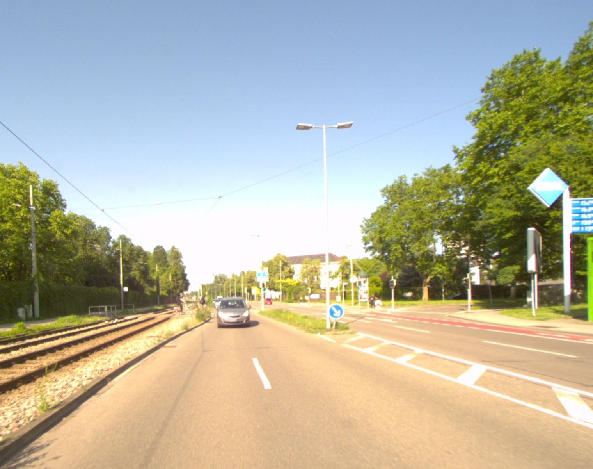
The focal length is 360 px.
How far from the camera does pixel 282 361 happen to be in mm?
8530

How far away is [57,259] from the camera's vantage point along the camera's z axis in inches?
1179

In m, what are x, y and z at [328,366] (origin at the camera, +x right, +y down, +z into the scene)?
(0.69, 3.01, 8.04)

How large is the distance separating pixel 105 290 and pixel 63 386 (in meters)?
40.8

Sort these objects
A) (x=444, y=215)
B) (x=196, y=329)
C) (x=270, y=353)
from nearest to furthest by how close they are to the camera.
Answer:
1. (x=270, y=353)
2. (x=196, y=329)
3. (x=444, y=215)

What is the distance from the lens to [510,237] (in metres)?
30.2

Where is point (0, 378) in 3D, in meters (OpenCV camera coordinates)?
(-6.82, 3.20, 6.62)

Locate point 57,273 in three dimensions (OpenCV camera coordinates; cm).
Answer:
(-2562, 380, 3395)

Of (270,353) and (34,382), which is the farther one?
(270,353)

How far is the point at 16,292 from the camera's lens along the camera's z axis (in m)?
21.6

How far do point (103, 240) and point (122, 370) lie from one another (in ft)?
157

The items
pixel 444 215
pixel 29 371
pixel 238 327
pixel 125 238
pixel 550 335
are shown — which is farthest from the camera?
pixel 444 215

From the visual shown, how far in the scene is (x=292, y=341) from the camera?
12585 mm

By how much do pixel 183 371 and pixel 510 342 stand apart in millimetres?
11063

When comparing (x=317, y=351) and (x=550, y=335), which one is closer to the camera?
(x=317, y=351)

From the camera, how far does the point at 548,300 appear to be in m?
34.3

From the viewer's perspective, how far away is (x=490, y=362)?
889 cm

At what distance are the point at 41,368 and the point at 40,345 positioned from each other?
4.77 meters

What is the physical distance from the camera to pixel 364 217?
58226 mm

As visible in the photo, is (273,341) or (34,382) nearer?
(34,382)

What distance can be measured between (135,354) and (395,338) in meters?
9.26

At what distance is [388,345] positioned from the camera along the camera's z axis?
37.7ft

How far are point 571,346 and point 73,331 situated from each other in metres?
21.4
